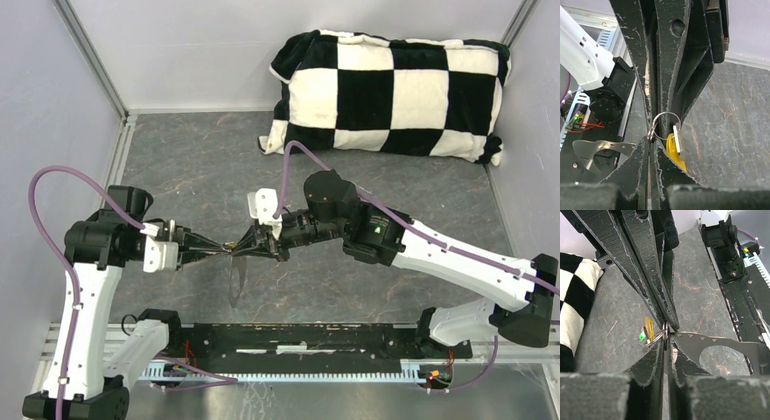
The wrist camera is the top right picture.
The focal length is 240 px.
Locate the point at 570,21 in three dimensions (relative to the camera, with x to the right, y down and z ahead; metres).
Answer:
(-0.136, -0.120, 0.336)

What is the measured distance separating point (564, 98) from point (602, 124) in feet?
0.368

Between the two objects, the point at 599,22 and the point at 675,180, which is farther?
the point at 599,22

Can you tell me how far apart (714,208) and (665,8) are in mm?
116

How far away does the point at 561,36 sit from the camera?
0.324 m

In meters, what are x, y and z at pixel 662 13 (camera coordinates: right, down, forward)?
(-0.001, -0.049, 0.129)

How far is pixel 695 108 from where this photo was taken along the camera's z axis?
56.2 cm

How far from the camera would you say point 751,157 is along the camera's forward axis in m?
0.518

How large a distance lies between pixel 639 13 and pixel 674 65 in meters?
0.035

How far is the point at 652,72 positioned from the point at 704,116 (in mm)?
423

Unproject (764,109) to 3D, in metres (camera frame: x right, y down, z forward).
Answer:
(0.243, 0.012, 0.592)

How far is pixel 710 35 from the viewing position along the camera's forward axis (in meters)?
0.165

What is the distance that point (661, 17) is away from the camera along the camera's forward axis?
13.0 cm

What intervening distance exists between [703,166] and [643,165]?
418 mm

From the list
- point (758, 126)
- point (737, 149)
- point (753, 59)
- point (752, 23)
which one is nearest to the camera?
point (737, 149)

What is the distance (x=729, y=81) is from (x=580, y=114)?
14.89 inches

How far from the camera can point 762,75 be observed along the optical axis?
0.650 metres

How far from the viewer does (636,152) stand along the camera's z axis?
113mm

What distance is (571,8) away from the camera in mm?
671

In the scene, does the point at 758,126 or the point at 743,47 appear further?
the point at 743,47

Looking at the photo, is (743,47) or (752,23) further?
(743,47)

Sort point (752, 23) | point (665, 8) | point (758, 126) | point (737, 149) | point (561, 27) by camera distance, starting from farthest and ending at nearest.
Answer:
point (752, 23)
point (758, 126)
point (737, 149)
point (561, 27)
point (665, 8)

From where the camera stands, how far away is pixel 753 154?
523 mm
